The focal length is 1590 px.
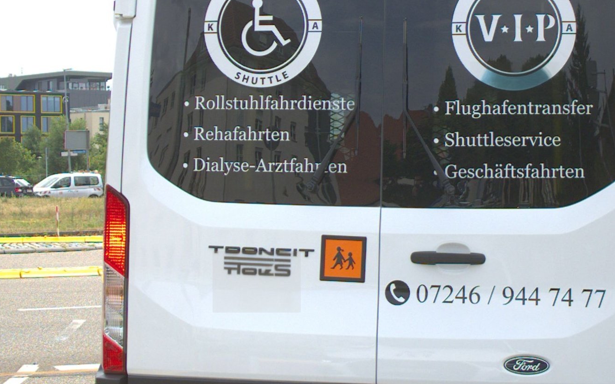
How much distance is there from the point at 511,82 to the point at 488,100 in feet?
0.37

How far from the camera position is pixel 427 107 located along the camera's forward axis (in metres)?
5.05

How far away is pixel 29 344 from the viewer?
13245mm

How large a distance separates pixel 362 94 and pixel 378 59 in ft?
0.42

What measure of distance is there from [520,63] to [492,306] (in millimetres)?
773

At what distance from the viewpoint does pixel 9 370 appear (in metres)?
11.7

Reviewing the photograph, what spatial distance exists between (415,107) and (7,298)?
12.5 m

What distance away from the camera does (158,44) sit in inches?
210

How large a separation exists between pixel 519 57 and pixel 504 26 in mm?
128

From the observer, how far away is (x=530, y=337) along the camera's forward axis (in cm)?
499

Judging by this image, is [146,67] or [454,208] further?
[146,67]

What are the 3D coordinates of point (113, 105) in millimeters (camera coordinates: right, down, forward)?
(-644, -284, 5279)

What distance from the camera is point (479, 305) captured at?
5025 mm

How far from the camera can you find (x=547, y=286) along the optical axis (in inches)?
198

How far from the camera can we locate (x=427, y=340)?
5044 mm

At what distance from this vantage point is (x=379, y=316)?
508 cm

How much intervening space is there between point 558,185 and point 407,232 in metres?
0.50

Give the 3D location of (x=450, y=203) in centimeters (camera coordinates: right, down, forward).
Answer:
(46, 4, 509)

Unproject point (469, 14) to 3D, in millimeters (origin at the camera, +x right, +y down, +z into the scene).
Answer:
(514, -558, 5043)
